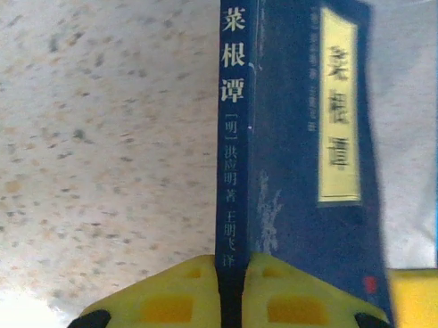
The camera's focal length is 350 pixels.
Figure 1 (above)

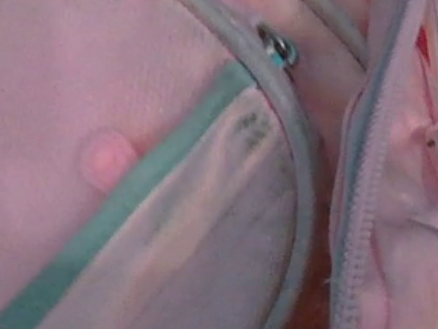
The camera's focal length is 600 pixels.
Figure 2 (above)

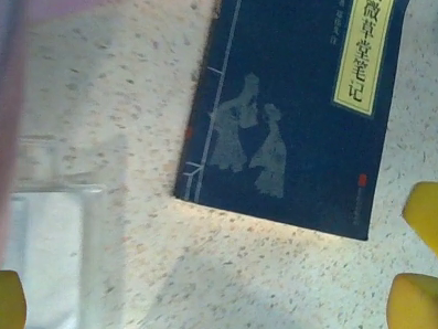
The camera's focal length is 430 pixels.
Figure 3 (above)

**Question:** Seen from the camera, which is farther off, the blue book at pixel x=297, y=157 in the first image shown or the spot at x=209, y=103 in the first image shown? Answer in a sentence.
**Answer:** The more distant is the spot at x=209, y=103 in the first image shown.

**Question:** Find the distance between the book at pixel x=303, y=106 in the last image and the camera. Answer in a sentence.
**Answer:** The book at pixel x=303, y=106 in the last image sits about 246 millimetres away.

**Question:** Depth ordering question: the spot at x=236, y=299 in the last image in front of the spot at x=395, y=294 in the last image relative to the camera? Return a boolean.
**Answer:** False

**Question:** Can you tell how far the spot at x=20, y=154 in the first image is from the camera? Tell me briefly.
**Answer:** Roughly 114 millimetres.

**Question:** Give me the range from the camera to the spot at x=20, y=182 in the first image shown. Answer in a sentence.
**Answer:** It's roughly 115 millimetres from the lens.

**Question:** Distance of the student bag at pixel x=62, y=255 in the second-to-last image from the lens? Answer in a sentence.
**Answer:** The depth is 192 millimetres.

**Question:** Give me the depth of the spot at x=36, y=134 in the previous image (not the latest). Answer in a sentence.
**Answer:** That's 203 millimetres.

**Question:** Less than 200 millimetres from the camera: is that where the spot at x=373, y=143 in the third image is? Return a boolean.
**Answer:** False

